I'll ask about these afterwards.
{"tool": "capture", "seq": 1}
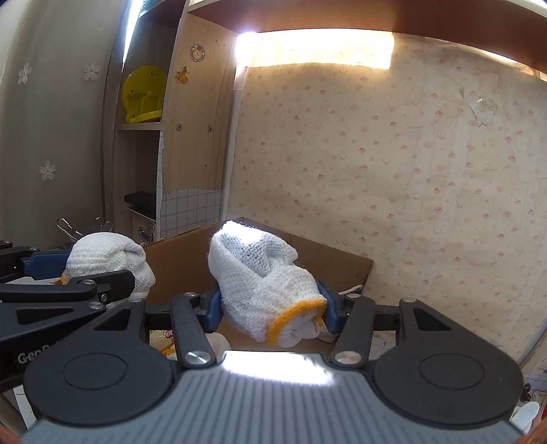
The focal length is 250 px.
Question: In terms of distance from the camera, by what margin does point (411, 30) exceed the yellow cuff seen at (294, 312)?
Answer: Roughly 4.6 inches farther from the camera.

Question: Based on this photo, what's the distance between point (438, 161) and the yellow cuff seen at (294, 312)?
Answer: roughly 10.8 inches

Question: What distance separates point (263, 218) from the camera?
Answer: Estimated at 16.8 inches.

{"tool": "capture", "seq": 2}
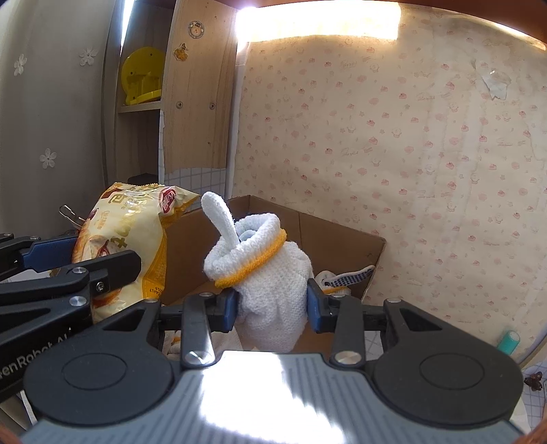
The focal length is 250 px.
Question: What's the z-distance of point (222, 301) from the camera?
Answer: 4.1 inches from the camera.

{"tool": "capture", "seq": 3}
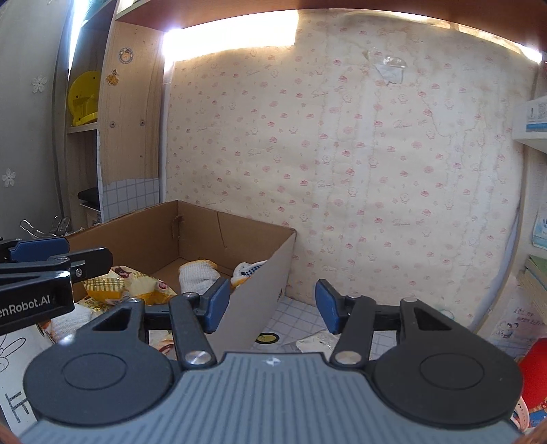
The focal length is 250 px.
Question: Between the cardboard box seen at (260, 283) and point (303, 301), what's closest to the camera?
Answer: Going with the cardboard box seen at (260, 283).

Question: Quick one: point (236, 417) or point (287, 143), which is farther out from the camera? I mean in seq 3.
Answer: Point (287, 143) lies farther out.

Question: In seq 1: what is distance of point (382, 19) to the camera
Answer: 8.6 inches, roughly.

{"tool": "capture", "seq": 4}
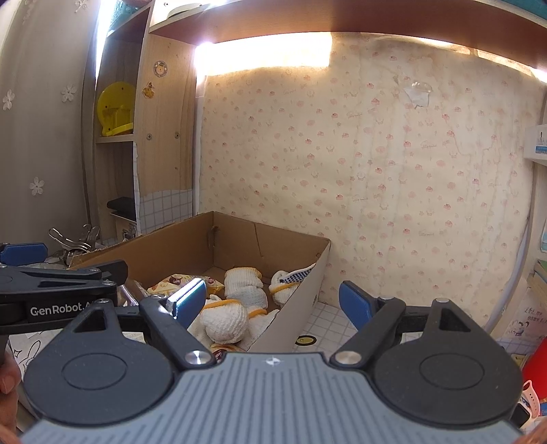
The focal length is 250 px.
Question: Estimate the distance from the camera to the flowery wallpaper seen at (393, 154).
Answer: The camera is 12.1 inches from the flowery wallpaper seen at (393, 154).

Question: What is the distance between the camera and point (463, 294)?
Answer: Approximately 11.8 inches.

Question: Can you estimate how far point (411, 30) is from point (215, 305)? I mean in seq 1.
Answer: It comes to 14.2 inches.

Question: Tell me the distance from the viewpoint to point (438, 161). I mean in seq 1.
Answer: That's 10.2 inches.

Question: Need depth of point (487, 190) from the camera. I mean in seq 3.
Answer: About 8.9 inches.

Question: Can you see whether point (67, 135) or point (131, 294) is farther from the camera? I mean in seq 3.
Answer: Point (67, 135) is further.

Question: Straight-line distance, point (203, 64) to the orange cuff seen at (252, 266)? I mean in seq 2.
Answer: About 13.8 inches apart.

